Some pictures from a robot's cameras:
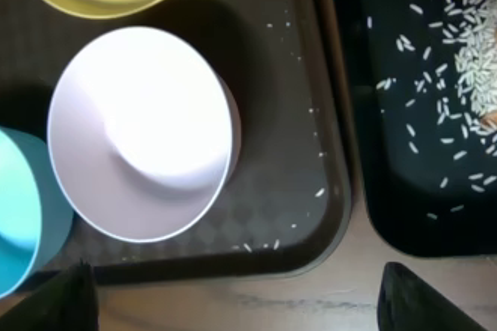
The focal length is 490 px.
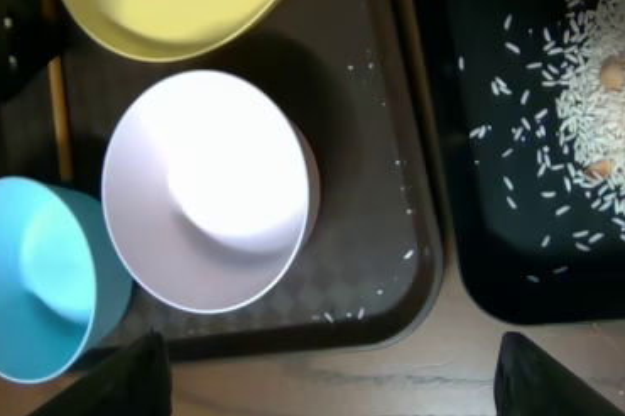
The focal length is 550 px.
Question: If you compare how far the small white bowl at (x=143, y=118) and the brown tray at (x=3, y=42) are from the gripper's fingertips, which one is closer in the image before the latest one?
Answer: the small white bowl

